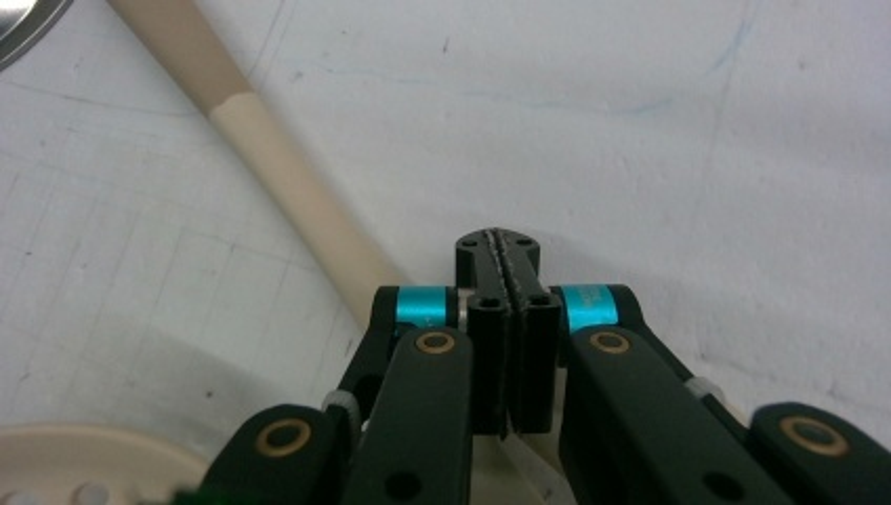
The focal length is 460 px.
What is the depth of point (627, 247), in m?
0.111
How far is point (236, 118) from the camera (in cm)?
13.7
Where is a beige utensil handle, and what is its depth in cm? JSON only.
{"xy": [169, 24], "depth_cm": 14.9}
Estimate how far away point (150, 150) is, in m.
0.150
